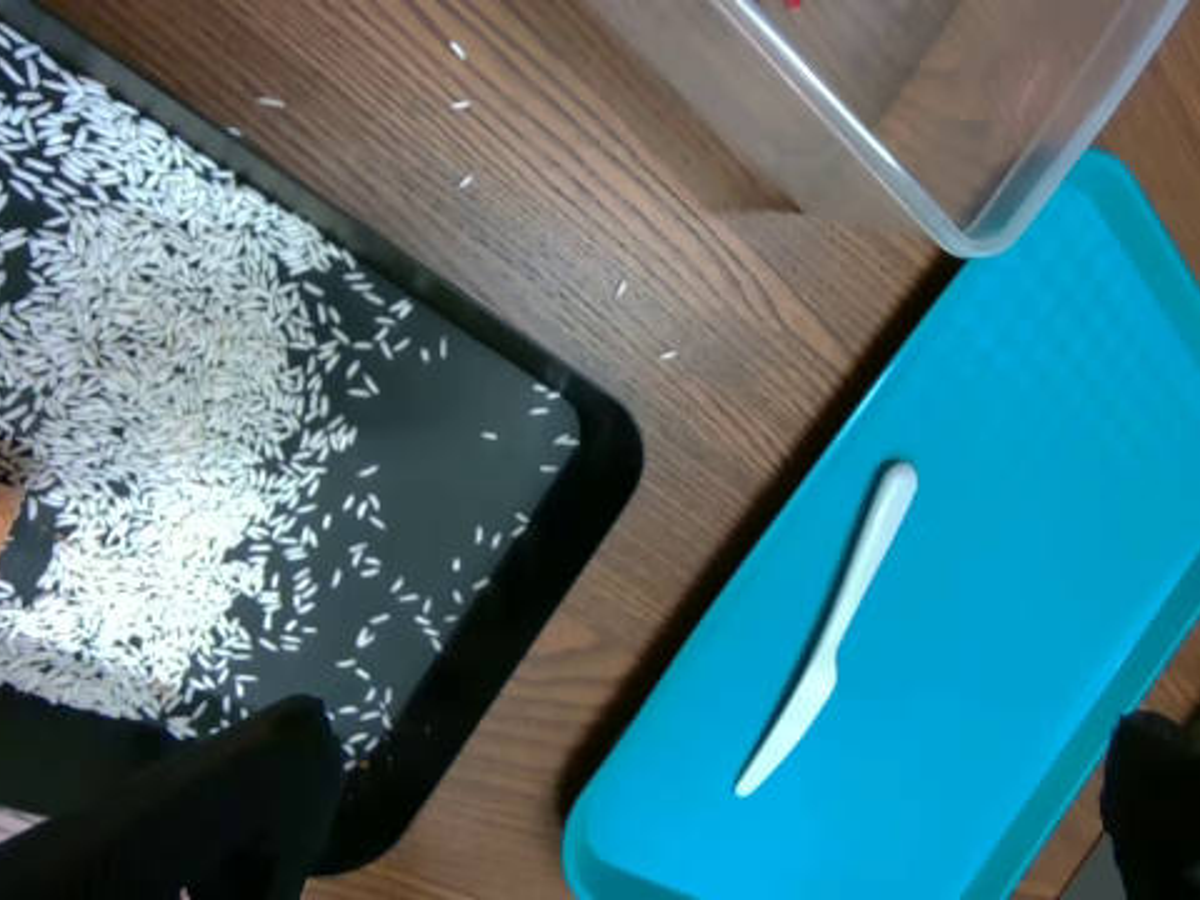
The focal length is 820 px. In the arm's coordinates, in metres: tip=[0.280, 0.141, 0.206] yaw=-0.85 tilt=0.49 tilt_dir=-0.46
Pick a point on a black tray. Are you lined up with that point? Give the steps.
Black tray: at (28, 753)
Where the gripper would land: (444, 398)
Offset right in the picture ≈ -0.127 m
Offset up in the picture ≈ -0.092 m
Picture right, in the arm's axes = (cos(yaw), sin(yaw)) = (cos(-0.85), sin(-0.85)) = (0.660, -0.751)
Picture up, in the arm's axes = (-sin(yaw), cos(yaw)) = (0.751, 0.660)
Move = offset right · picture right + offset up · picture up = -0.127 · (0.660, -0.751) + (-0.092) · (0.751, 0.660) = (-0.153, 0.035) m
Goal = tip + move = (0.280, 0.141) + (-0.153, 0.035) = (0.127, 0.176) m
Distance to move = √((-0.153)² + 0.035²) = 0.157 m
Lined up (within 0.02 m)? 0.157 ≥ 0.02, so no
